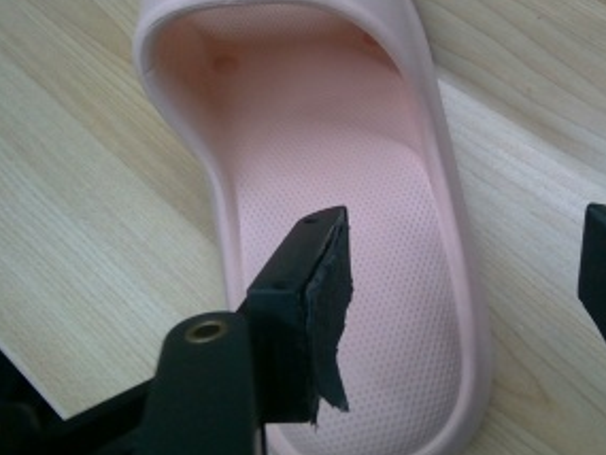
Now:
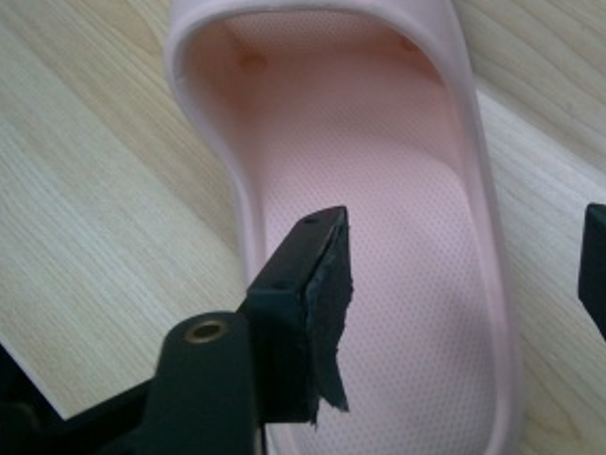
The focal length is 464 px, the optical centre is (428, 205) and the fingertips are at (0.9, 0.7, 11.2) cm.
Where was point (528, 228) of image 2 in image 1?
[492, 206]
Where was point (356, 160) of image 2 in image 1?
[324, 149]
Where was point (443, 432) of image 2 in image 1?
[411, 399]
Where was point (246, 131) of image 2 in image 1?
[219, 126]
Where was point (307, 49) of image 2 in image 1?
[276, 49]
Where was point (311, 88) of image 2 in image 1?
[281, 84]
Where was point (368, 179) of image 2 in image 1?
[336, 166]
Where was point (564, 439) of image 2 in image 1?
[534, 403]
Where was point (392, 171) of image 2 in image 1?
[358, 157]
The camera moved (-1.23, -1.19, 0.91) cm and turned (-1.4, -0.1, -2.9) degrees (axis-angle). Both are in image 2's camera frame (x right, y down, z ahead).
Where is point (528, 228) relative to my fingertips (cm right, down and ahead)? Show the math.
Match in image 1: (492, 206)
Lens distortion: small
Corrected for the turn = (492, 206) rotated by (1.4, 0.1, 2.9) degrees = (493, 198)
Parallax in x = 493 - 528 = -35 px
Pixels from centre = 493 - 428 = 65 px
Depth = (focal length · move right - pixels from centre · move ahead) / parallax = (464 · (-1.23) - 65 · 0.91) / (-35) = (-570.72 - 59.15) / (-35) = -629.87 / (-35) = 18.0 cm
Right of the camera = (x - centre x) · depth / focal length = (528 - 428) · 18.0 / 464 = 3.9 cm
Down from the camera = (y - centre y) · depth / focal length = (228 - 205) · 18.0 / 464 = 0.9 cm
Offset = (right, down, depth) - fingertips = (3.9, 0.9, 18.0) - (0.9, 0.7, 11.2) = (3.0, 0.2, 6.8) cm
Would the fingertips close on that exact spot? no
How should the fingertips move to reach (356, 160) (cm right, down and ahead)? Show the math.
Match in image 1: (324, 149)
Lens distortion: small
Corrected for the turn = (324, 149) rotated by (1.4, 0.1, 2.9) degrees = (328, 132)
Parallax in x = 328 - 356 = -28 px
Pixels from centre = 328 - 428 = -100 px
Depth = (focal length · move right - pixels from centre · move ahead) / parallax = (464 · (-1.23) - (-100) · 0.91) / (-28) = (-570.72 - (-91)) / (-28) = -479.72 / (-28) = 17.1 cm
Right of the camera = (x - centre x) · depth / focal length = (356 - 428) · 17.1 / 464 = -2.7 cm
Down from the camera = (y - centre y) · depth / focal length = (160 - 205) · 17.1 / 464 = -1.7 cm
Offset = (right, down, depth) - fingertips = (-2.7, -1.7, 17.1) - (0.9, 0.7, 11.2) = (-3.6, -2.4, 5.9) cm
Would the fingertips close on that exact spot? no
